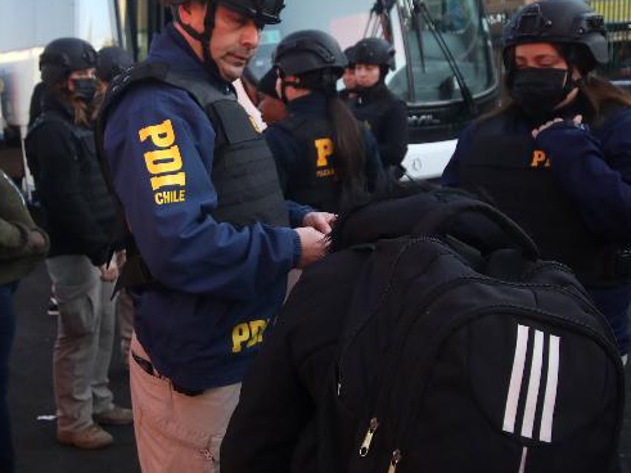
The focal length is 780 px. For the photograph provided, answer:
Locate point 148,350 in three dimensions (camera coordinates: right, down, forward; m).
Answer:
(-0.44, 0.30, 2.09)

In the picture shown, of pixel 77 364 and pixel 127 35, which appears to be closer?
pixel 77 364

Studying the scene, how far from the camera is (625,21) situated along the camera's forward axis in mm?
19642

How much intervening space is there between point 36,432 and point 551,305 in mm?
3863

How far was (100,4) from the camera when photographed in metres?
7.10

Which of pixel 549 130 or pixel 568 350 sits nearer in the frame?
pixel 568 350

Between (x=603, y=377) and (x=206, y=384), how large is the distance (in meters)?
1.20

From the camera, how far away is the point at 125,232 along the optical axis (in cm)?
211

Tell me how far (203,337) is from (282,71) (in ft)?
6.55

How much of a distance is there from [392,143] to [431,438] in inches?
184

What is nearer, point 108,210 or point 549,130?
point 549,130

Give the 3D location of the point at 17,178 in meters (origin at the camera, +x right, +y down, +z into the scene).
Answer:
(-3.30, -0.65, 8.72)

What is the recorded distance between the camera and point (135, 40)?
258 inches

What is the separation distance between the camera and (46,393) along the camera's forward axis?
4.86 metres

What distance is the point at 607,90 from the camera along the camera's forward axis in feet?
9.35

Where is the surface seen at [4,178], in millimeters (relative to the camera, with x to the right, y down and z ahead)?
(-1315, -249, 3332)

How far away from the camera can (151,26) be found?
6.29 meters

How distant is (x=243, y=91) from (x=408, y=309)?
3366 millimetres

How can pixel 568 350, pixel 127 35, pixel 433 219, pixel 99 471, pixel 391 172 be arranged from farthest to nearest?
pixel 127 35 > pixel 391 172 > pixel 99 471 > pixel 433 219 > pixel 568 350

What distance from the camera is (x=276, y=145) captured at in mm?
3579

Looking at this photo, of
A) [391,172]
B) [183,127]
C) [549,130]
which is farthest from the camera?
[391,172]

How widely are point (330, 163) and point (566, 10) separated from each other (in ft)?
4.45

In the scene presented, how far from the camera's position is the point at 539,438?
999 mm
